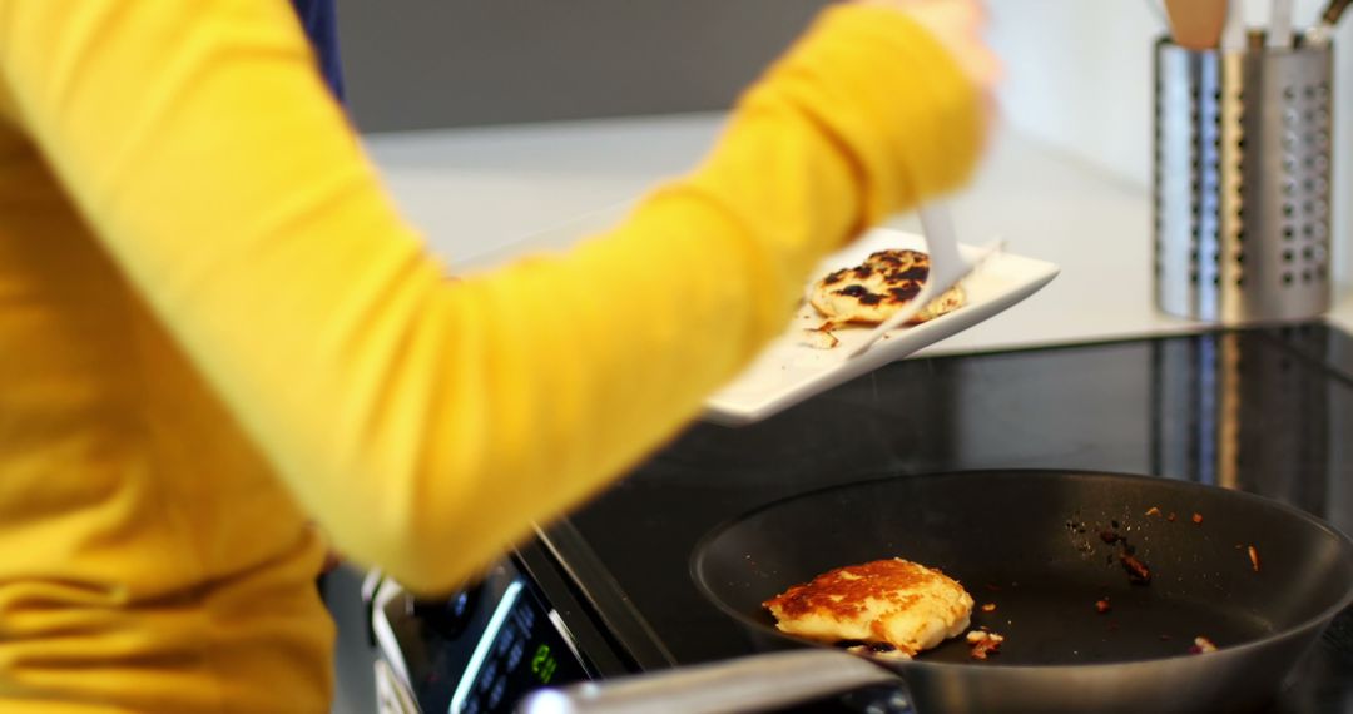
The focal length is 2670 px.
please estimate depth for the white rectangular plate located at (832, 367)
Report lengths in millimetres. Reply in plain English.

The white rectangular plate located at (832, 367) lies at roughly 1346 mm from the camera.

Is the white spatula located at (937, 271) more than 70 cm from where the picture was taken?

yes

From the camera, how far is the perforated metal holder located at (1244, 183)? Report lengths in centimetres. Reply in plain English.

The distance from the camera to the perforated metal holder located at (1244, 183) is 168.6 cm.

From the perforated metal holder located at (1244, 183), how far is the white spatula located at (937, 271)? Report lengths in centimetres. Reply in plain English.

The white spatula located at (937, 271) lies at a distance from the perforated metal holder located at (1244, 183) of about 46.9 cm.

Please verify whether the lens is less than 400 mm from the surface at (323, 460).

no

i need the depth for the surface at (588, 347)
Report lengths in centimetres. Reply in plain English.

The depth of the surface at (588, 347) is 95.5 cm.

